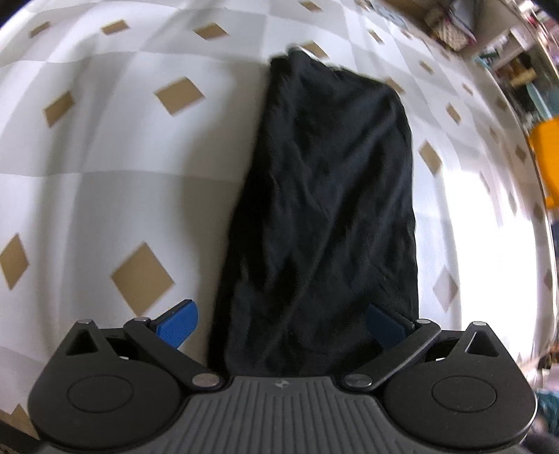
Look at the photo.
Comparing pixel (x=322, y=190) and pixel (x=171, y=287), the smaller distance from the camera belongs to pixel (x=171, y=287).
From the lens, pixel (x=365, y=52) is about 393 mm away.
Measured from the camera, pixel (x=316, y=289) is 222 mm away.
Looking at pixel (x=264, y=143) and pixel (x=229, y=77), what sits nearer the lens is pixel (x=264, y=143).
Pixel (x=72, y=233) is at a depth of 175 mm.
